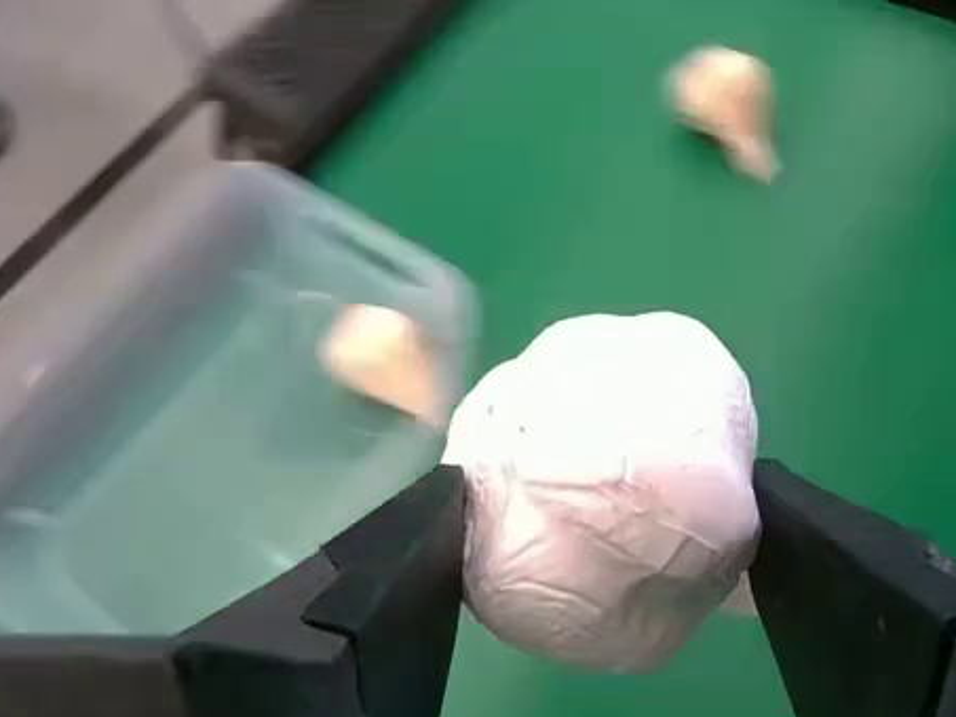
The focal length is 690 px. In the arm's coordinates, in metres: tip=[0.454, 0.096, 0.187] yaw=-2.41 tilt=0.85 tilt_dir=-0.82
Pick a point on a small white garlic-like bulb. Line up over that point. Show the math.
Small white garlic-like bulb: at (718, 83)
Going straight down, the gripper lands at: (602, 506)
Offset right in the picture ≈ 0.081 m
Offset up in the picture ≈ 0.276 m
Picture right, in the arm's axes = (cos(yaw), sin(yaw)) = (cos(-2.41), sin(-2.41)) = (-0.744, -0.668)
Picture up, in the arm's axes = (-sin(yaw), cos(yaw)) = (0.668, -0.744)
Move = offset right × picture right + offset up × picture up = 0.081 × (-0.744, -0.668) + 0.276 × (0.668, -0.744) = (0.124, -0.259) m
Target = tip + move = (0.454, 0.096) + (0.124, -0.259) = (0.578, -0.163) m
Distance to move = √(0.124² + (-0.259)²) = 0.287 m
Already lined up (within 0.02 m)? 0.287 ≥ 0.02, so no
